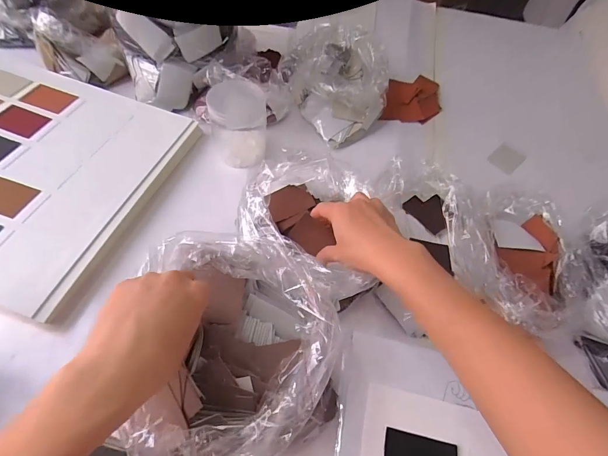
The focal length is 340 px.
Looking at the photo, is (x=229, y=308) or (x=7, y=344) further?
(x=7, y=344)

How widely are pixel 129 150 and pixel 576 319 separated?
1.997 feet

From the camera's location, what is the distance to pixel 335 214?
13.93 inches

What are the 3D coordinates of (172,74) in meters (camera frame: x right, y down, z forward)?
(-0.218, -0.255, 0.560)

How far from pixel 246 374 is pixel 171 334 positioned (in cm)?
11.7

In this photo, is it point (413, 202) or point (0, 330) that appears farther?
point (413, 202)

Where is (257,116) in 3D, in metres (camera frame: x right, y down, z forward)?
(-0.072, -0.171, 0.519)

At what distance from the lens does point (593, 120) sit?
2.502ft

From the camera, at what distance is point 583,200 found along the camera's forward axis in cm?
79.1

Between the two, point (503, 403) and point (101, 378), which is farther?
point (503, 403)

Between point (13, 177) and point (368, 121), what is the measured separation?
1.735 ft

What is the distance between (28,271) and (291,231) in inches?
12.08

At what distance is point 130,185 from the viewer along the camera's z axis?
1.525 feet

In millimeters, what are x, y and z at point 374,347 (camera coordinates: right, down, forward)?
(78, 132, 373)

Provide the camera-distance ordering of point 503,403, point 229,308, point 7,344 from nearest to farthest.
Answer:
point 503,403
point 229,308
point 7,344

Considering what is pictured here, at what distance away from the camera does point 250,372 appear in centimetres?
32.5

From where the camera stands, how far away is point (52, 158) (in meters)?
0.461

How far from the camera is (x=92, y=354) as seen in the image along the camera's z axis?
205mm

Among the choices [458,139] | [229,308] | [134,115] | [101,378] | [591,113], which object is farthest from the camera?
[458,139]

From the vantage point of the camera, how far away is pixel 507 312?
38.8cm

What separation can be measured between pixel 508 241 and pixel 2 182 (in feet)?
2.226

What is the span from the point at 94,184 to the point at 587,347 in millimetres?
654

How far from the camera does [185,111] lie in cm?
59.3
